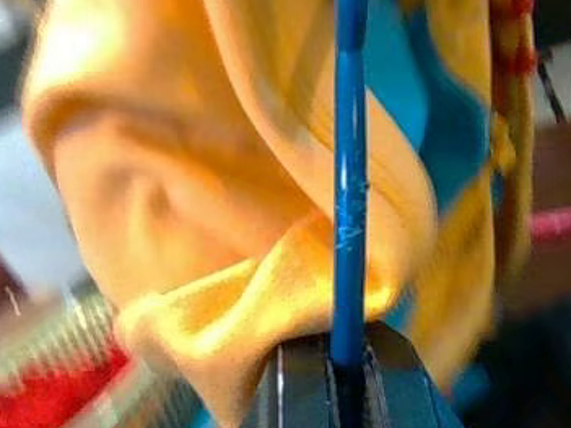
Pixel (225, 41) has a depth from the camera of 11.4 cm.
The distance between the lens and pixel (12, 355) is 64.5 cm.
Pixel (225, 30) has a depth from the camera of 11.4 cm.
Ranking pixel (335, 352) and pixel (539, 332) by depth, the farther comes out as pixel (539, 332).
